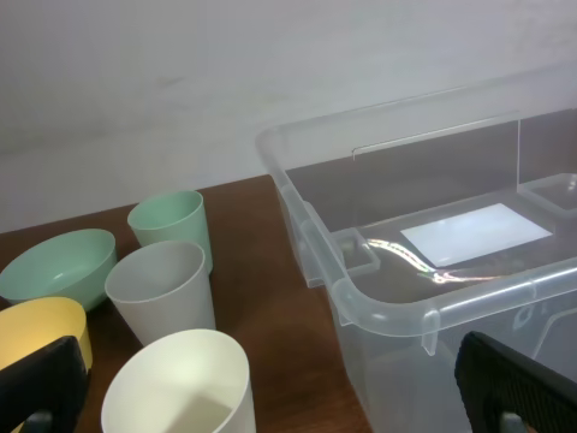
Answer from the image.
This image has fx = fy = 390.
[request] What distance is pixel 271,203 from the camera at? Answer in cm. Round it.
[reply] around 55 cm
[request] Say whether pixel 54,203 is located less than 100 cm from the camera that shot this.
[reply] yes
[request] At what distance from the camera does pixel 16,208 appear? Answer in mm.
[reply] around 582 mm
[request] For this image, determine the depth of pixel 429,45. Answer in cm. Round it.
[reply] around 60 cm
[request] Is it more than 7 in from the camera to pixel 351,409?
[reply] yes
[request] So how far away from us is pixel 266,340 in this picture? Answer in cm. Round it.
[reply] around 33 cm
